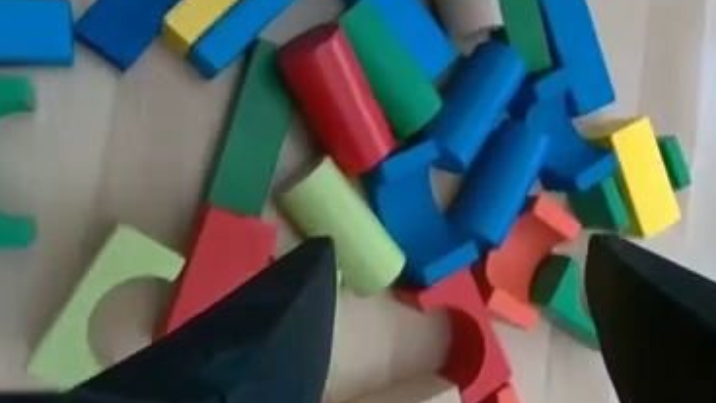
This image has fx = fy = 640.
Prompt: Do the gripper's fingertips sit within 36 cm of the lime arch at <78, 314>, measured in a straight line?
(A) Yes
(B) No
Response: A

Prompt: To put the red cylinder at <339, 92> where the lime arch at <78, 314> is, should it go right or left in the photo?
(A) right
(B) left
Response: B

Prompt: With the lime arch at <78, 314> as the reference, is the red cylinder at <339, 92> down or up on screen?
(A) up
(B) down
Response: A

